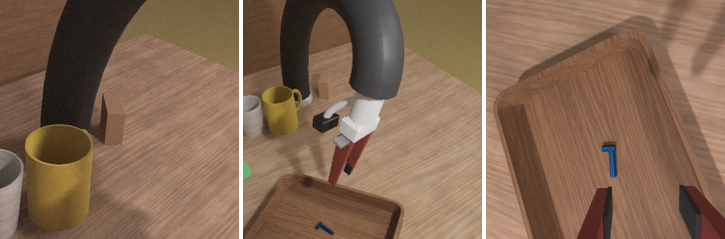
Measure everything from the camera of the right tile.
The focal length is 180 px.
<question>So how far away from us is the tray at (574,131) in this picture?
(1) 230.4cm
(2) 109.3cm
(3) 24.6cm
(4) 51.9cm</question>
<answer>3</answer>
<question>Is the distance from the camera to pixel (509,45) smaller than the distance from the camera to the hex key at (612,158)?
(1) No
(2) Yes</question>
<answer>1</answer>
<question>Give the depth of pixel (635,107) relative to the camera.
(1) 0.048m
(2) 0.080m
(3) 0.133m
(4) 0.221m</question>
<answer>4</answer>
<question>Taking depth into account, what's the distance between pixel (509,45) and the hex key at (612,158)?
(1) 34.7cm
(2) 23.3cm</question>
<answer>2</answer>
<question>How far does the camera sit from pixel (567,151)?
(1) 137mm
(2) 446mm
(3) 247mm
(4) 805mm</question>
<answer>3</answer>
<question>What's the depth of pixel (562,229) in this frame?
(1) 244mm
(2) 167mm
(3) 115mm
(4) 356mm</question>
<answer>1</answer>
